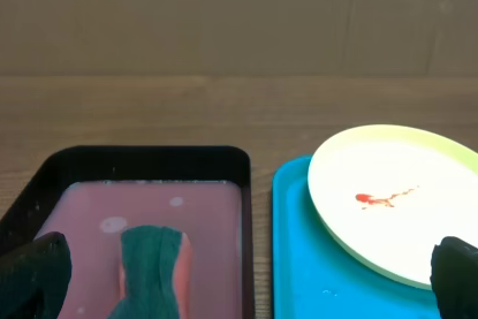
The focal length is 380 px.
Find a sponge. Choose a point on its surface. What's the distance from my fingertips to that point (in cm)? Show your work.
Where the fingertips would meet: pixel (248, 253), depth ≈ 9.5 cm
Sponge: pixel (152, 305), depth ≈ 22.9 cm
Ahead = object depth - fingertip depth = 22.9 - 9.5 = 13.4 cm
Right of the fingertips ≈ -6.0 cm
Down from the fingertips ≈ 8.0 cm
Distance = √(ahead² + right² + down²) = √(13.4² + (-6.0)² + 8.0²) = 16.7 cm
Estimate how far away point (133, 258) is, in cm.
26.1
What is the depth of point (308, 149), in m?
0.43
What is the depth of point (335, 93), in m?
0.56
